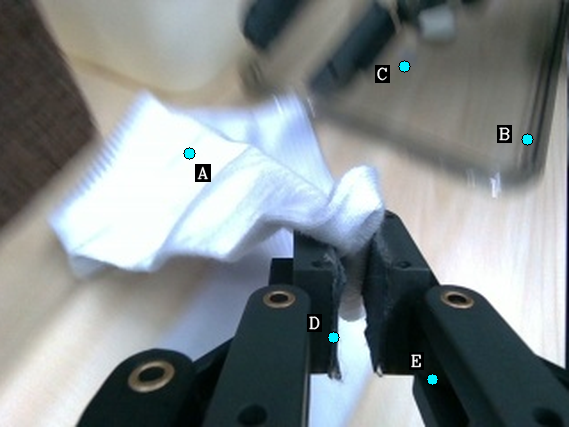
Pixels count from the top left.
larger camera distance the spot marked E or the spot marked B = The spot marked B.
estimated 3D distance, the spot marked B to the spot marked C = 3.8 in.
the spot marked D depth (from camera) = 3.2 in.
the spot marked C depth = 10.8 in.
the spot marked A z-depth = 6.9 in.
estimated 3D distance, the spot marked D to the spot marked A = 4.7 in.
